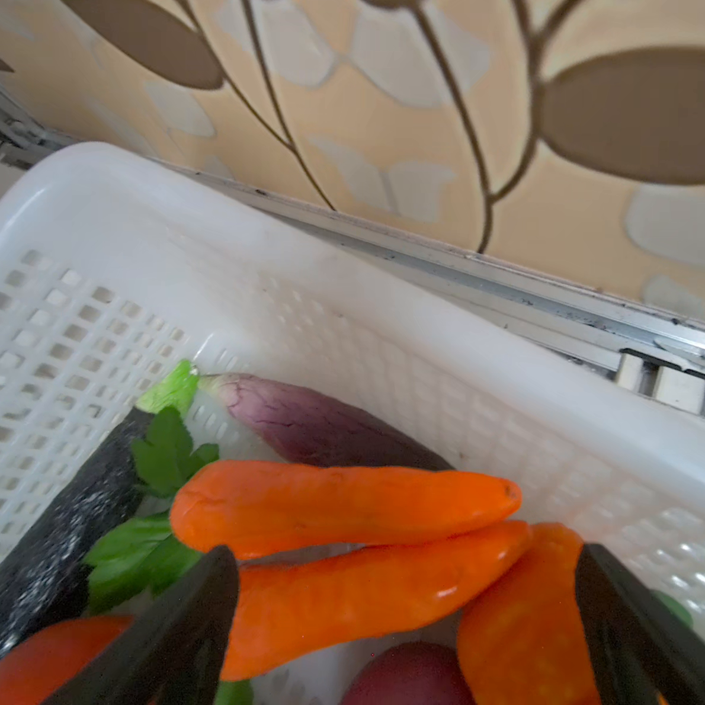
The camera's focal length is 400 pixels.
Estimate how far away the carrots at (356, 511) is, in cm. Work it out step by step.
True size ≈ 11.0 cm
Edge pixels: (172, 508), (510, 515)
Size in the image = √((510 - 172)² + (515 - 508)²) = 338 px
Depth = focal length × true size / size in the image = 400 × 11.0 / 338 = 13.0 cm
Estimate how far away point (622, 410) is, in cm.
9.3
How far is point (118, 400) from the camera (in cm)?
21.3
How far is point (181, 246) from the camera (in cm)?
17.5
